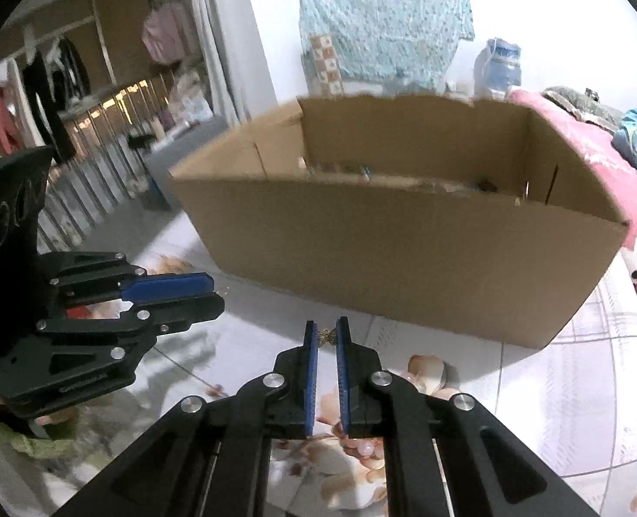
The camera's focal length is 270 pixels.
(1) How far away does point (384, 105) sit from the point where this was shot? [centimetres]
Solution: Approx. 26.8 centimetres.
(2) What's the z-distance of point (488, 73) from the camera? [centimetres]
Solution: Approx. 121.6 centimetres.
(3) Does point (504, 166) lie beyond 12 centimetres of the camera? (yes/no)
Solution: Yes.
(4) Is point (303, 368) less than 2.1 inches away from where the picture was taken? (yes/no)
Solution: No.
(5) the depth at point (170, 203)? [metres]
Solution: Approx. 1.441 metres.
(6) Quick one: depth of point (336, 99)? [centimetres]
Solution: Approx. 28.7 centimetres.
